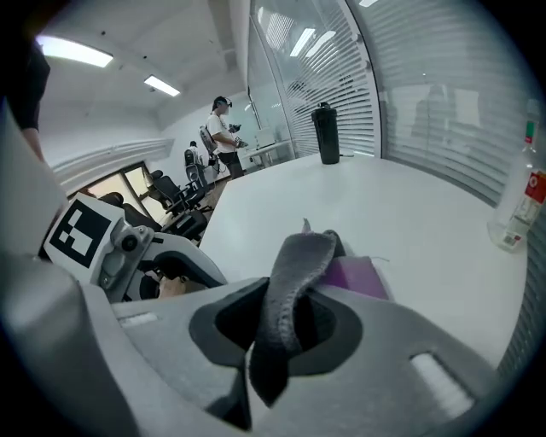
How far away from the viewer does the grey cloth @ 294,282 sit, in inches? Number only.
3.7
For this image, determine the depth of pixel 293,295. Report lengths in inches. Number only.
3.2
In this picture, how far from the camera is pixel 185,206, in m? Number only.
1.719
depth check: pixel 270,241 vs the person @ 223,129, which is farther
person @ 223,129
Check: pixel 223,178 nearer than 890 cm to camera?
yes
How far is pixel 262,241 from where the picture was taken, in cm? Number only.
21.3
